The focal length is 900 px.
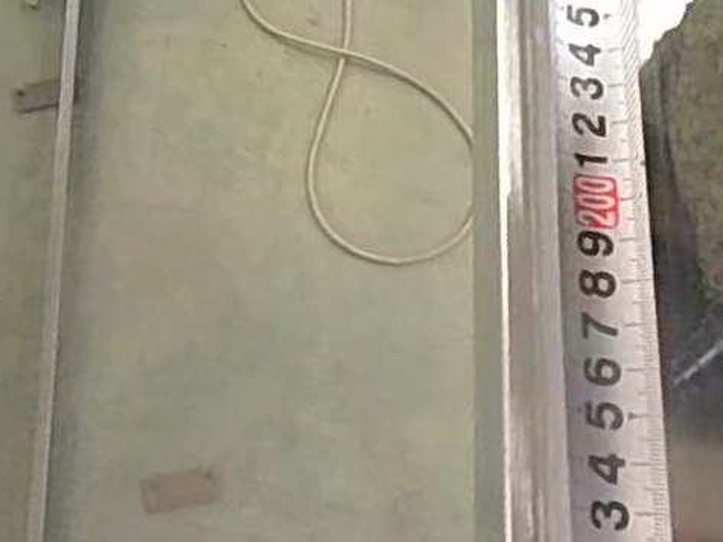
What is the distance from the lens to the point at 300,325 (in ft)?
3.721

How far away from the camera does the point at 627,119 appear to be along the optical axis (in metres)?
0.217

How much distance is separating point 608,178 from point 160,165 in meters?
1.033

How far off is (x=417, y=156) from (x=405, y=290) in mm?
189

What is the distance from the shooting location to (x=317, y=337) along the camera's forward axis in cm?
113.5

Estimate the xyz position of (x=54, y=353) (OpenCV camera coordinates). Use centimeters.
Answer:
(-37.7, 10.2, 108.8)

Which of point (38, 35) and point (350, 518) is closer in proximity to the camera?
point (350, 518)

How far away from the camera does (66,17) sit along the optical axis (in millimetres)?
1239

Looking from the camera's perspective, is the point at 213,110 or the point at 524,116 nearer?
the point at 524,116

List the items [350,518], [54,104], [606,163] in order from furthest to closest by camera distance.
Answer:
[54,104] > [350,518] > [606,163]

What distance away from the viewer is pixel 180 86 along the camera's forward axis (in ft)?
4.051

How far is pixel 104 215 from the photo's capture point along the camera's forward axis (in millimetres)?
1146

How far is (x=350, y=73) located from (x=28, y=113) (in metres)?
0.439

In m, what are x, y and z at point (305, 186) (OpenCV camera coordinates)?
(-0.074, -0.111, 1.179)

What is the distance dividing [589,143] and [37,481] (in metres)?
0.963

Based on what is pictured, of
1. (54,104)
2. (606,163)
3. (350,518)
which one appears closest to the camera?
(606,163)

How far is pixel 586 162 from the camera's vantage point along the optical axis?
0.708 feet

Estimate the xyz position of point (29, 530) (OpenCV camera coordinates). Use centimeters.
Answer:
(-37.9, 29.6, 101.3)

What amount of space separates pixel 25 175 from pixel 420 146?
0.523 m

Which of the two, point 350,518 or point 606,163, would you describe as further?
point 350,518

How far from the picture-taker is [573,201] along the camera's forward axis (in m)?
0.209

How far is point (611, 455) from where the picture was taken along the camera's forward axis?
19.2cm

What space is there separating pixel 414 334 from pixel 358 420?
130 millimetres
